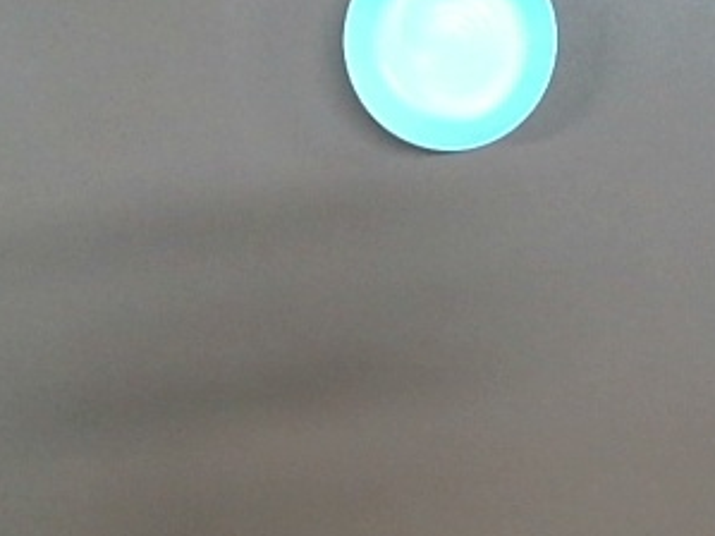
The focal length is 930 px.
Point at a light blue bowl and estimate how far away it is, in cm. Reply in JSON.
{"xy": [448, 17], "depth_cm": 54.5}
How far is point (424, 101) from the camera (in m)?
0.559
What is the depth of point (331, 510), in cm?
64.3
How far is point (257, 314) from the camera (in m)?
0.605
